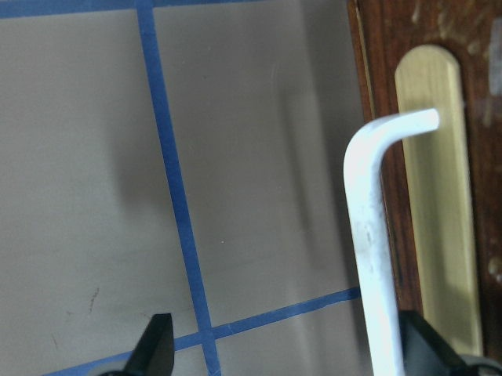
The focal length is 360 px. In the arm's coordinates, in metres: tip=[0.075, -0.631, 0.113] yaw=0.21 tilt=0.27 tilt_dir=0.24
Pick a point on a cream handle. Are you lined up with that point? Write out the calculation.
Cream handle: pixel (368, 236)
Spot straight below the gripper: (228, 251)
Gap right in the picture: about 0.028 m
Gap up in the picture: about 0.040 m
Picture right, in the arm's axes = (cos(yaw), sin(yaw)) = (cos(0.21), sin(0.21)) = (0.978, 0.208)
Picture up, in the arm's axes = (-sin(yaw), cos(yaw)) = (-0.208, 0.978)
Move = gap right * picture right + gap up * picture up = 0.028 * (0.978, 0.208) + 0.040 * (-0.208, 0.978) = (0.019, 0.045) m
Target = tip + move = (0.075, -0.631) + (0.019, 0.045) = (0.094, -0.586) m
Distance to move = sqrt(0.019^2 + 0.045^2) = 0.049 m
Lined up (within 0.02 m)? 0.049 >= 0.02, so no
